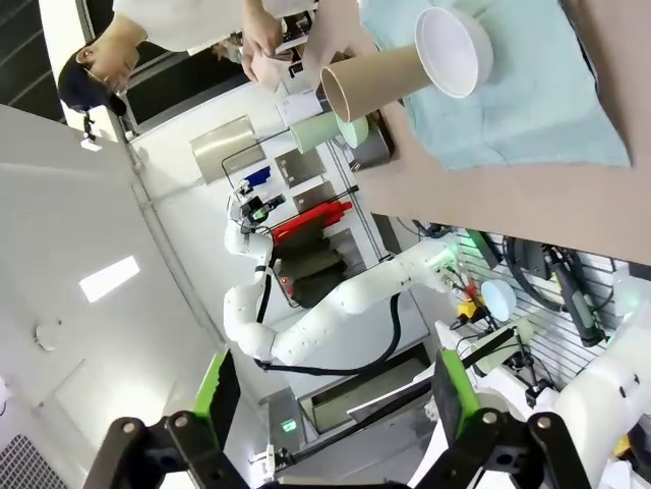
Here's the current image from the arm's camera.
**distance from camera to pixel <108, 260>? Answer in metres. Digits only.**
2.66

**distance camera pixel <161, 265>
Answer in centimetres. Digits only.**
385

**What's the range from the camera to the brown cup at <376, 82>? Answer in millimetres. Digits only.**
444

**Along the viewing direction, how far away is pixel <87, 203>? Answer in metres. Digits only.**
2.55

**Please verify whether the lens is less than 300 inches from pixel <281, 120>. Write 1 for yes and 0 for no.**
1

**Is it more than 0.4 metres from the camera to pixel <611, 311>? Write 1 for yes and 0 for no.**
1

